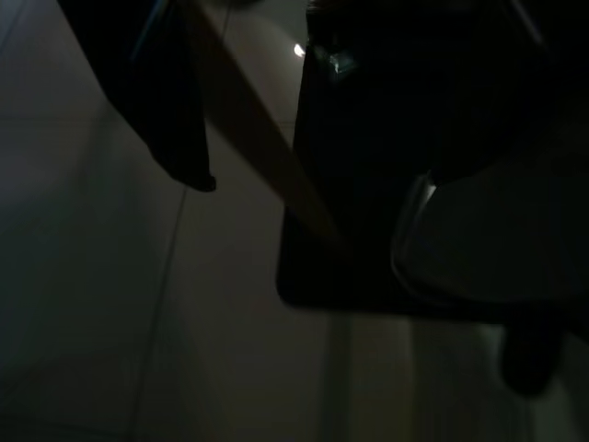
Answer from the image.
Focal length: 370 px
(1) Compute the norm of the vector from the spot at column 328, row 77 to the spot at column 357, row 426.
A: 30.7 centimeters
B: 58.8 centimeters
C: 113.0 centimeters
D: 16.0 centimeters
Solution: B
(2) distance camera the spot at column 243, row 28
A: 39.7 centimeters
B: 148.5 centimeters
C: 76.7 centimeters
Solution: C
(3) How much distance separates the camera from the spot at column 334, row 336?
A: 91.4 centimeters
B: 252.7 centimeters
C: 151.9 centimeters
D: 54.9 centimeters
Solution: D
(4) Which has the lower depth value, the spot at column 357, row 426 or the spot at column 328, row 77?
A: the spot at column 328, row 77
B: the spot at column 357, row 426
Solution: B
(5) The spot at column 277, row 288 closer than 100 centimeters to the lens?
A: Yes
B: No
Solution: A
